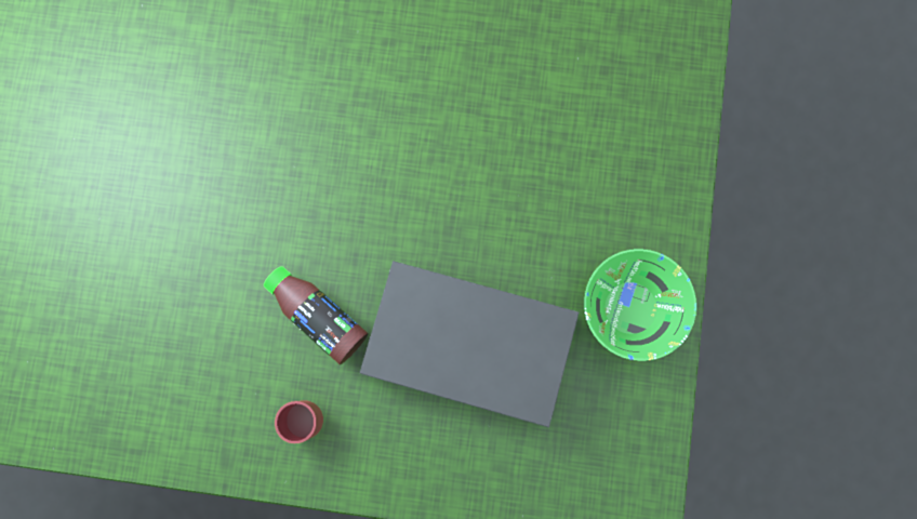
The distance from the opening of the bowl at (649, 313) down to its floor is 5.0 cm.
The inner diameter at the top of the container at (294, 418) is 3.9 cm.
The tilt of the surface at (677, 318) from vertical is 30°.
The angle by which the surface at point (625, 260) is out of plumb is 26°.
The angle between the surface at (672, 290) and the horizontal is 59°.
